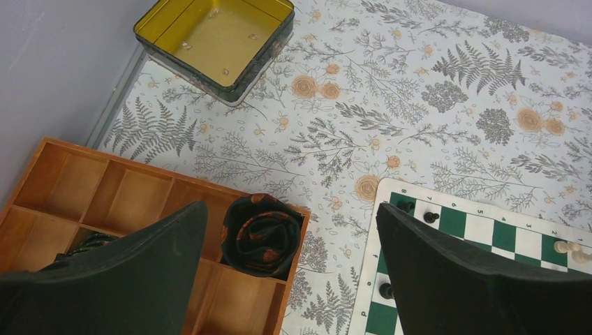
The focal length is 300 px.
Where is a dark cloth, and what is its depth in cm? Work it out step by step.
Location: (262, 226)
Edge pixels: (246, 273), (273, 197)
Apparent span = sqrt((273 - 246)^2 + (273 - 197)^2) = 81 px
True span ≈ 8.6 cm
Depth = focal length * true span / apparent span = 300 * 8.6 / 81 = 31.9 cm
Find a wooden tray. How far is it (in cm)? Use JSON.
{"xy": [112, 190], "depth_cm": 38.6}
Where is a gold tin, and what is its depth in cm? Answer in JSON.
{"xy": [216, 40], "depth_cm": 47.3}
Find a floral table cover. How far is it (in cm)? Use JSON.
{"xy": [414, 91], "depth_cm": 47.0}
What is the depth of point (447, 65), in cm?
48.6
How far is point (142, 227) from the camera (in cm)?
39.1
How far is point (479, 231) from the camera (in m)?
0.41
